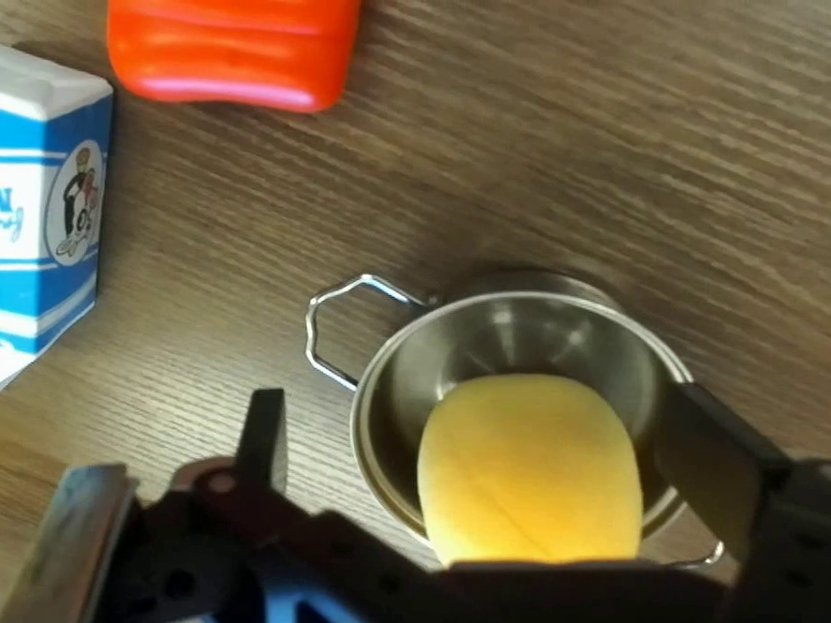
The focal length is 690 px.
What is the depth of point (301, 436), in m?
0.25
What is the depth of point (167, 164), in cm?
21.2
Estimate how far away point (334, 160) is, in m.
0.20
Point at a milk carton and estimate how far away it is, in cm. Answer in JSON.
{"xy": [4, 113], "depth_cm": 17.2}
